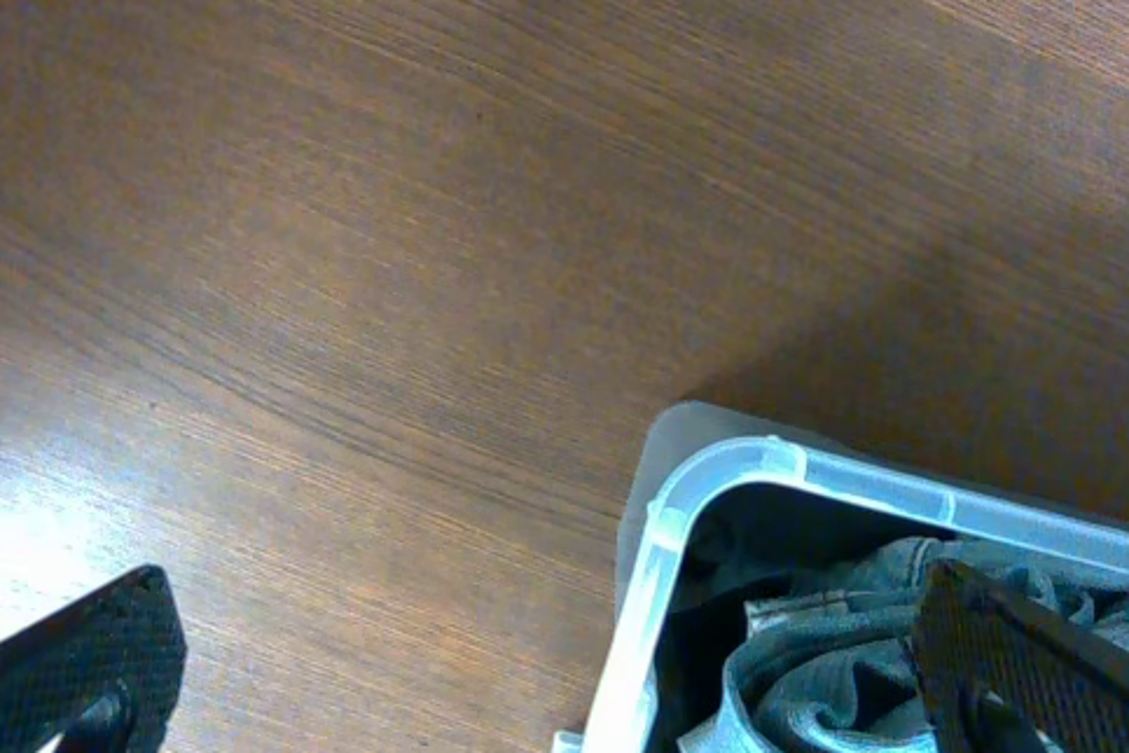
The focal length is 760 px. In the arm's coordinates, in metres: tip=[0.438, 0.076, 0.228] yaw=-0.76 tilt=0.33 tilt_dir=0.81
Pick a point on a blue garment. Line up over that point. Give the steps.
Blue garment: pixel (819, 674)
Where the gripper would land: (553, 345)
Error right in the image ≈ 0.075 m
Error up in the image ≈ -0.073 m
Image right, in the arm's axes = (cos(yaw), sin(yaw)) = (cos(-0.76), sin(-0.76)) = (0.725, -0.689)
Image up, in the arm's axes = (-sin(yaw), cos(yaw)) = (0.689, 0.725)
Move = error right * image right + error up * image up = 0.075 * (0.725, -0.689) + (-0.073) * (0.689, 0.725) = (0.004, -0.105) m
Target = tip + move = (0.438, 0.076) + (0.004, -0.105) = (0.442, -0.029) m
Length of the move = sqrt(0.004^2 + (-0.105)^2) = 0.105 m
Lined up before the move (within 0.02 m)? 0.105 >= 0.02, so no
